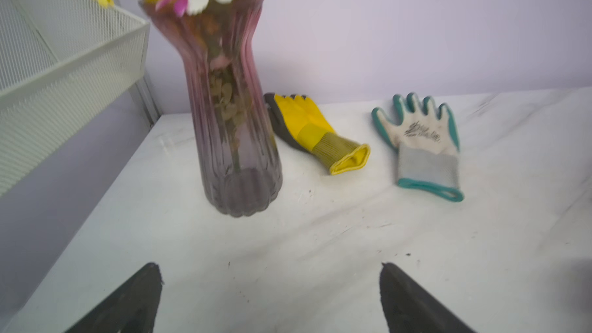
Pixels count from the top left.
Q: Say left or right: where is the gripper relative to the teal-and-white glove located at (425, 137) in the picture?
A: Left
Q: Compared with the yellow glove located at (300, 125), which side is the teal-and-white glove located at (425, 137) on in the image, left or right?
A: Right
